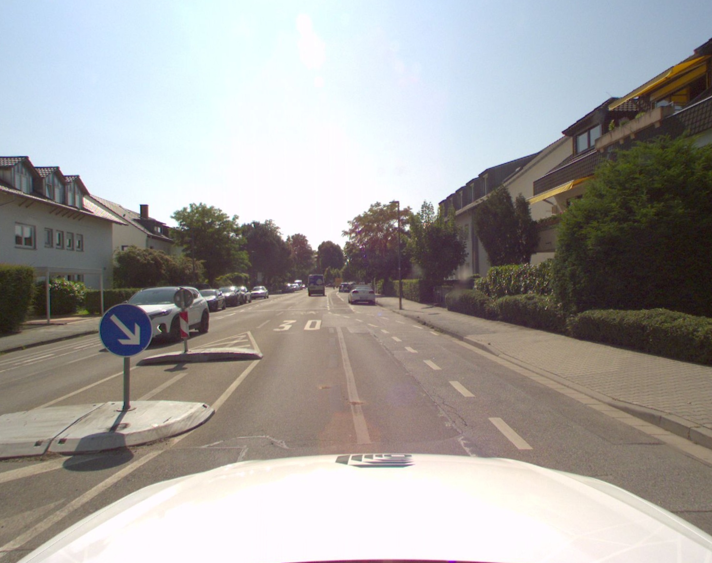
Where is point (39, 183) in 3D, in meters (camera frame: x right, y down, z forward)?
(-19.89, -6.14, 29.92)

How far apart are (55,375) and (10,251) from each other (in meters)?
22.7

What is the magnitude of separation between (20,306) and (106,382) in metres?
12.3

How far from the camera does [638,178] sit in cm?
1021

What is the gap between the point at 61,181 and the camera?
31646 mm

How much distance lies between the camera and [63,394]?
24.7 ft

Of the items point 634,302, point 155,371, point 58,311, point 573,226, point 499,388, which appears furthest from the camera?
point 58,311

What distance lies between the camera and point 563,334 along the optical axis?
12.0m

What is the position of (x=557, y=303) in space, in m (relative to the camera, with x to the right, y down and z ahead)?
(5.29, 0.56, 12.05)

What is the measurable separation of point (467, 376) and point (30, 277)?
58.1ft

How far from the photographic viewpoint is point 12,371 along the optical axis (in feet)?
33.6

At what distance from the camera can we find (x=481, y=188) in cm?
3579

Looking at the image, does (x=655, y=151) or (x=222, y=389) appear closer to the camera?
(x=222, y=389)

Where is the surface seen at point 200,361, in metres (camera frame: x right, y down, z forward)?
(-3.15, 1.61, 9.66)

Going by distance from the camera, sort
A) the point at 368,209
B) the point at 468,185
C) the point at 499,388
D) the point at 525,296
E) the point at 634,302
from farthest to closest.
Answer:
the point at 368,209 > the point at 468,185 > the point at 525,296 > the point at 634,302 > the point at 499,388

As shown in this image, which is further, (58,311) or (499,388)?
(58,311)

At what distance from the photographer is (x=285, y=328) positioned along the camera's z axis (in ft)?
55.6

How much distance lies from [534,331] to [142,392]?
10.0m

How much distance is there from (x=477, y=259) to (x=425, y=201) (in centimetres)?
658

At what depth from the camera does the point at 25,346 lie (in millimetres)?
14373

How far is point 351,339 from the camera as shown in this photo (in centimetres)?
1329

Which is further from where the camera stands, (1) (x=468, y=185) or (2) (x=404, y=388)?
(1) (x=468, y=185)

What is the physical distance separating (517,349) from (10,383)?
1011cm
